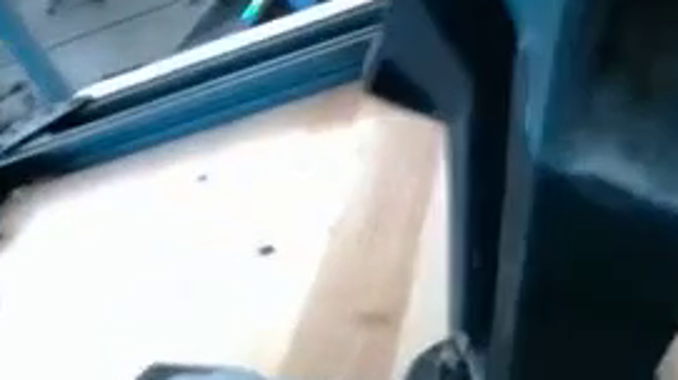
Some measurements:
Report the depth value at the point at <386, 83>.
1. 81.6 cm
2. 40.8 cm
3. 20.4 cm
3. 20.4 cm
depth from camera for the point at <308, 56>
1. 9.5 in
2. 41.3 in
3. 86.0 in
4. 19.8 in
4. 19.8 in
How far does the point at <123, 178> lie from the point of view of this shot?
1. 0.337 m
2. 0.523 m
2. 0.523 m
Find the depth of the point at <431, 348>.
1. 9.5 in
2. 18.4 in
1. 9.5 in
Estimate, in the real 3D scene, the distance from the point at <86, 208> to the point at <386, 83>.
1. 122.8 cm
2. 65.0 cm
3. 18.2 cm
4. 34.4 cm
4. 34.4 cm
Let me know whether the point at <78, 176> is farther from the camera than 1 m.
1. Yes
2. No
2. No
